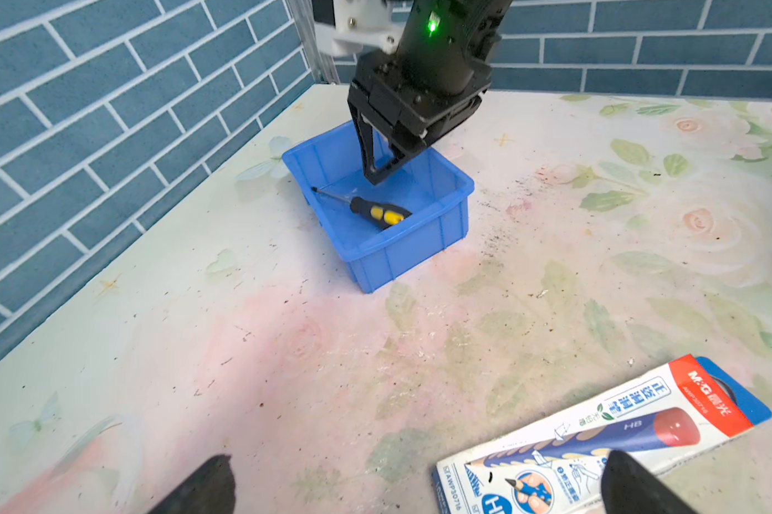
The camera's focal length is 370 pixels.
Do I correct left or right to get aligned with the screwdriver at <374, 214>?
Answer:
Left.
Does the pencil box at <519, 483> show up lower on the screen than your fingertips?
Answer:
Yes.
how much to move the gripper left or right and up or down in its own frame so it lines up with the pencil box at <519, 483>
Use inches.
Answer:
Right by 2.3 inches, down by 5.3 inches.
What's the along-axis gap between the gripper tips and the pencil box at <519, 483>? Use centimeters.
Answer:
Roughly 7.3 centimeters.
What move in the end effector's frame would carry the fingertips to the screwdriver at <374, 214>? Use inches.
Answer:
Left by 1.8 inches, down by 2.7 inches, forward by 11.7 inches.
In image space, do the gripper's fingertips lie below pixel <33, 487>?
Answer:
No.
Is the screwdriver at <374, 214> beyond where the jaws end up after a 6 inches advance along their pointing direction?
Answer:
Yes.
